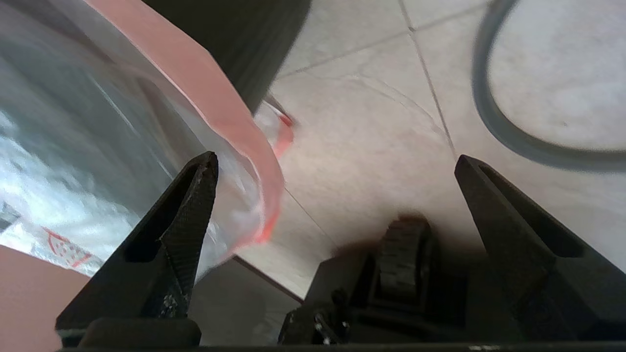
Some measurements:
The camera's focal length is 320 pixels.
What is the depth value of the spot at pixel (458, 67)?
The spot at pixel (458, 67) appears at a camera distance of 0.304 m.
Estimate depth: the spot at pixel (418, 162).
The distance between the lens and the spot at pixel (418, 162) is 0.416 m.
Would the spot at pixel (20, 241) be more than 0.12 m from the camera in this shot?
Yep
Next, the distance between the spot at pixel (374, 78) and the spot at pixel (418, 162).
The vector from the spot at pixel (374, 78) to the spot at pixel (418, 162) has a length of 0.134 m.
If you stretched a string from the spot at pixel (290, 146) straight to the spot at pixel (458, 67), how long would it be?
The actual distance between the spot at pixel (290, 146) and the spot at pixel (458, 67) is close to 0.255 m.
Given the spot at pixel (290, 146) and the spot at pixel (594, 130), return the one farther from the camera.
Between the spot at pixel (290, 146) and the spot at pixel (594, 130), the more distant from the lens is the spot at pixel (290, 146).
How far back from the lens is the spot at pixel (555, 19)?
The camera depth at the spot at pixel (555, 19) is 0.248 m.
